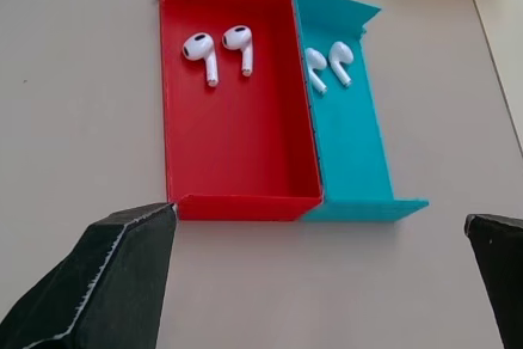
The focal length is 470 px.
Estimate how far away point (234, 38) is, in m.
0.281
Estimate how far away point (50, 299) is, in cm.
6.2
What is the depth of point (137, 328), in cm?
7.6
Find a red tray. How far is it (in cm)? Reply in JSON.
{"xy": [241, 158], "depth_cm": 26.3}
